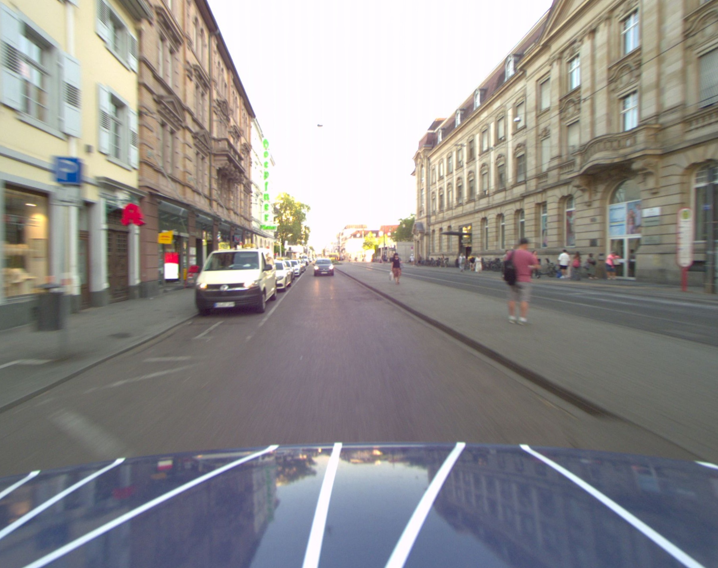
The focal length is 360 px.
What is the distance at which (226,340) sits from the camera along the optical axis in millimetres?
7618

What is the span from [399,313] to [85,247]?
9.31 meters

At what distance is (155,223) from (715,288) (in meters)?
22.2

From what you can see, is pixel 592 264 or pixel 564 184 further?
pixel 564 184

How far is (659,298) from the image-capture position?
508 inches

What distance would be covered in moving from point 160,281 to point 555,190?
25555 millimetres

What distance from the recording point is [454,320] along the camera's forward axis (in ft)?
28.6

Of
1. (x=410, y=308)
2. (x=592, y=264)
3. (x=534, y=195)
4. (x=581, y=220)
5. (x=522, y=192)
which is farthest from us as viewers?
(x=522, y=192)

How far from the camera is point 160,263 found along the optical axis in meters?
14.2

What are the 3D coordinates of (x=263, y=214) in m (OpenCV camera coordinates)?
(-11.62, -8.39, 42.46)

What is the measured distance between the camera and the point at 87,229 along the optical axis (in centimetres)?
1008

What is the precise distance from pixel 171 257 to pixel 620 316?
54.9ft

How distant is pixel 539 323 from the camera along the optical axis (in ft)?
26.8

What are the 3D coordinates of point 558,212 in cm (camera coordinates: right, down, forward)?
(1370, -507, 2574)

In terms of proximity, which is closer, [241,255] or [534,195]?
[241,255]

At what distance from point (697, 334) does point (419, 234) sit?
52271mm

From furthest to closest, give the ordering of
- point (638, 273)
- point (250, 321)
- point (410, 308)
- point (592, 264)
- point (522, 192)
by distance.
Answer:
point (522, 192), point (592, 264), point (638, 273), point (410, 308), point (250, 321)

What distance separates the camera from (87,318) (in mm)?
9316

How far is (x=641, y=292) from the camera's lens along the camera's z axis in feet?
47.6

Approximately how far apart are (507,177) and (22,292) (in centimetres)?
3539

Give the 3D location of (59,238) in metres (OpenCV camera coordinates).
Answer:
(-7.63, -1.15, 8.69)

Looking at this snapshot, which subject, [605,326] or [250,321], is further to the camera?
[250,321]

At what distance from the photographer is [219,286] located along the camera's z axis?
31.6 ft
